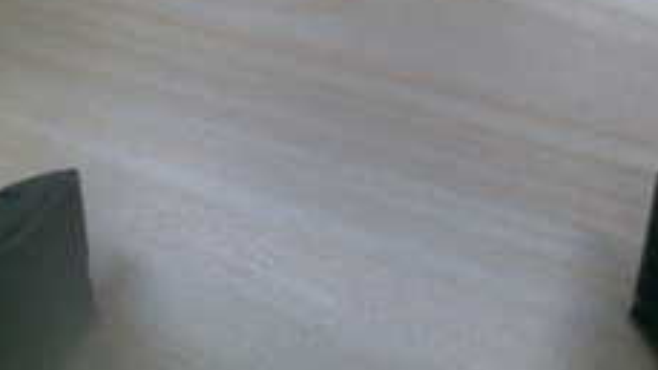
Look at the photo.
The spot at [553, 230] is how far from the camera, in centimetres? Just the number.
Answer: 10.5
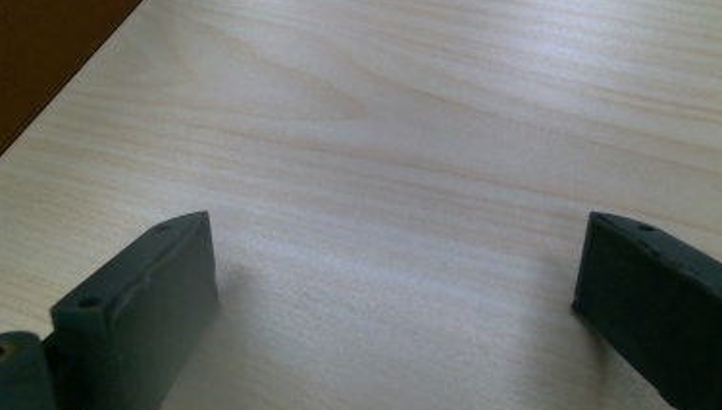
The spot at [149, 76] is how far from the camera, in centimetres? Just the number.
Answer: 13.0
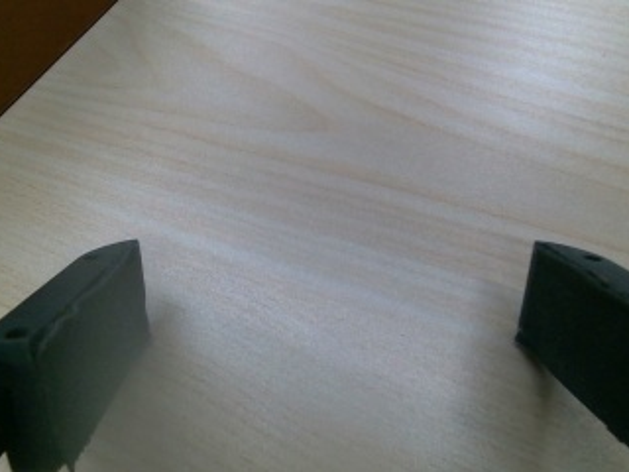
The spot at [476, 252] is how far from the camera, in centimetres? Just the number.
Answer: 10.9
